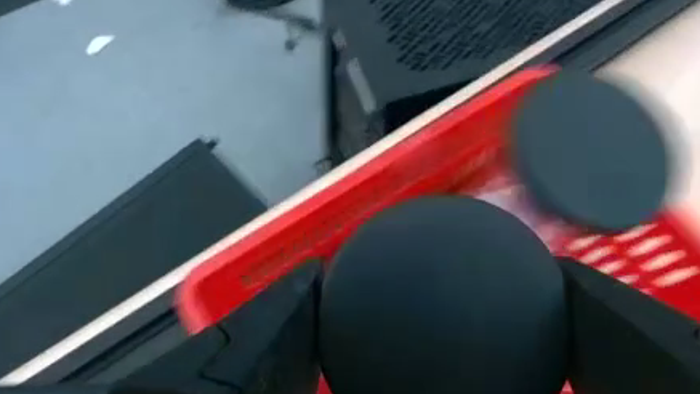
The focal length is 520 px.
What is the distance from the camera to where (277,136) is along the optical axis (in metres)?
1.17

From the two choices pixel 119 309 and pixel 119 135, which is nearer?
pixel 119 309

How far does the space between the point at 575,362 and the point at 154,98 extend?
4.016ft

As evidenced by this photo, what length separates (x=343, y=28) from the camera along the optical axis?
61.0 cm

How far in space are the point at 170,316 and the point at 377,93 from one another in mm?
428

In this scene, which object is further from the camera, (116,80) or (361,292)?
(116,80)

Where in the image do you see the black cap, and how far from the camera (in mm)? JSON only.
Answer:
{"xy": [442, 324], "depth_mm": 83}

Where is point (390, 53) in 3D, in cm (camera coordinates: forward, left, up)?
(59.6, -4.7, 16.6)

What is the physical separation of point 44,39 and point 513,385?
1419mm

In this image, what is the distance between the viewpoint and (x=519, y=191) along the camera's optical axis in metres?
0.12

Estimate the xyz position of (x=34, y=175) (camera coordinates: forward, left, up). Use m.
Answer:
(1.114, 0.650, 0.046)

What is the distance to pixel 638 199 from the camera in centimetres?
11.6

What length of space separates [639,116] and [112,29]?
1343 millimetres

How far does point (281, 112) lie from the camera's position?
3.893 feet

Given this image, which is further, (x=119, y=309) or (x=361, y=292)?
(x=119, y=309)

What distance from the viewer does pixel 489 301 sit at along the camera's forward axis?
3.27 inches

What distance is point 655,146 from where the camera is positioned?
12.2 cm

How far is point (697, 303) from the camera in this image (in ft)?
0.55
